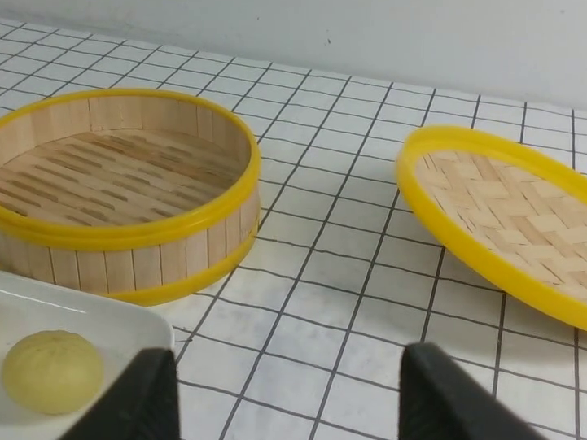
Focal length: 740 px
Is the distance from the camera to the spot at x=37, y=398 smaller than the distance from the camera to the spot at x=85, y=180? yes
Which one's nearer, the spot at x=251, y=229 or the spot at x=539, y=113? spot at x=251, y=229
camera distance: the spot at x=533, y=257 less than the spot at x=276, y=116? yes
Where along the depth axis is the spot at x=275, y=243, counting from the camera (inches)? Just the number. 23
